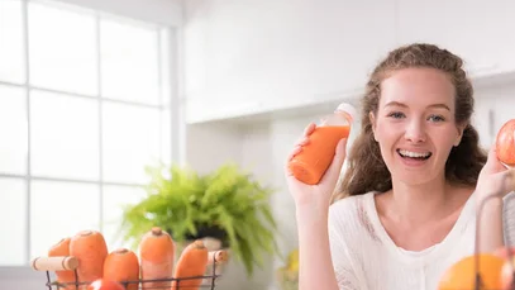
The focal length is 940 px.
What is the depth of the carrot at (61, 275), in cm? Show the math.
Opposite edges: (63, 238), (69, 285)
True span ≈ 7.8 cm
Span in the image = √((69 - 63)² + (285 - 238)²) = 47 px
Distance = focal length × true span / span in the image = 940 × 7.8 / 47 = 156.0 cm
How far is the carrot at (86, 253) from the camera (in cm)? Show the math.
Opposite edges: (87, 230), (87, 283)
True span ≈ 8.4 cm
Span in the image = 283 - 230 = 53 px
Distance = focal length × true span / span in the image = 940 × 8.4 / 53 = 149.0 cm
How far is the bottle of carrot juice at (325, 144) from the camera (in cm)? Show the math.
Opposite edges: (347, 103), (298, 181)
True span ≈ 18.3 cm
Span in the image = √((347 - 298)² + (181 - 103)²) = 92 px
Distance = focal length × true span / span in the image = 940 × 18.3 / 92 = 187.0 cm
